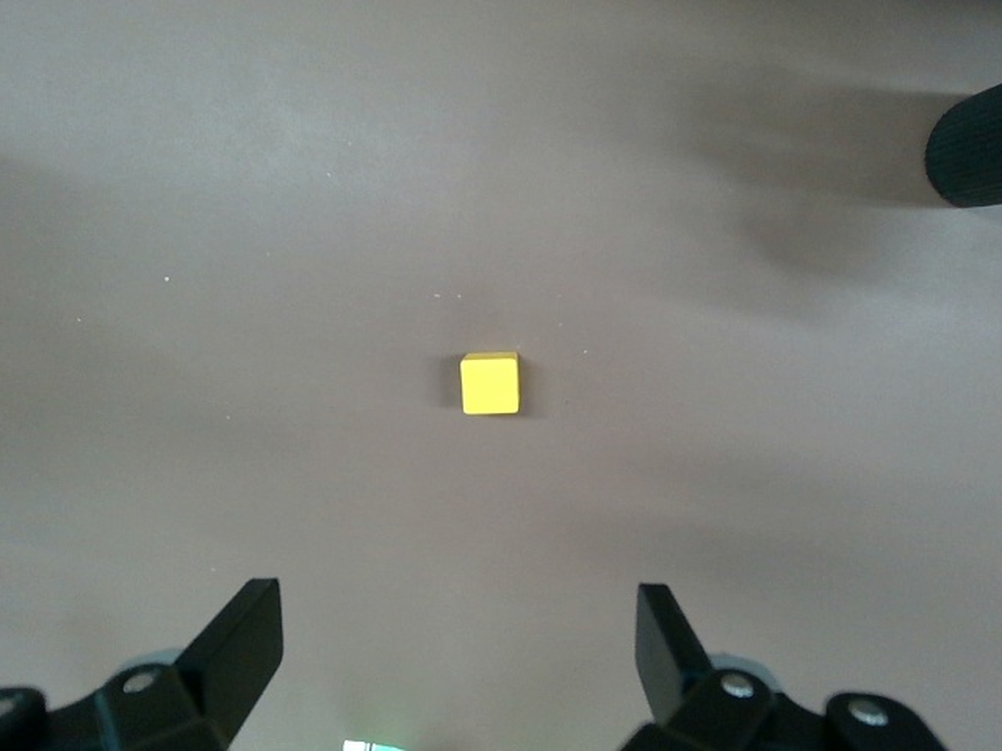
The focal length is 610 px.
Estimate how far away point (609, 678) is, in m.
0.646
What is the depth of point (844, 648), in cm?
62.8
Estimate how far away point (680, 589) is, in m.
0.624
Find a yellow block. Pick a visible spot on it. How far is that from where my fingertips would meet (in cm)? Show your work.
Where the fingertips would meet: pixel (464, 598), depth ≈ 16.4 cm
Yellow block: pixel (489, 374), depth ≈ 54.2 cm
Ahead = object depth − fingertip depth = 54.2 − 16.4 = 37.8 cm
Right of the fingertips ≈ -0.3 cm
Down from the fingertips ≈ -6.3 cm
Straight-line distance = √(ahead² + right² + down²) = √(37.8² + (-0.3)² + (-6.3)²) = 38.3 cm
